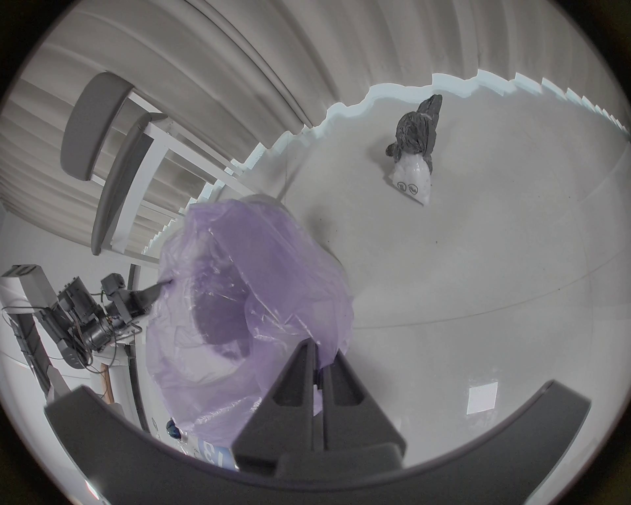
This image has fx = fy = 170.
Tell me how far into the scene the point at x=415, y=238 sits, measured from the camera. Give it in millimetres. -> 328
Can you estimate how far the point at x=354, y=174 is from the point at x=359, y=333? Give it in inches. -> 15.8
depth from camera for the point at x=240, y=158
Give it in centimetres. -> 69.9
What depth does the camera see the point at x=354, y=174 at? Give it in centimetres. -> 44.0
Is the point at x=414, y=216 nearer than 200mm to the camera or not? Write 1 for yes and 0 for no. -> 0
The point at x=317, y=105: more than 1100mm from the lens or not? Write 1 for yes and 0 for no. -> 0
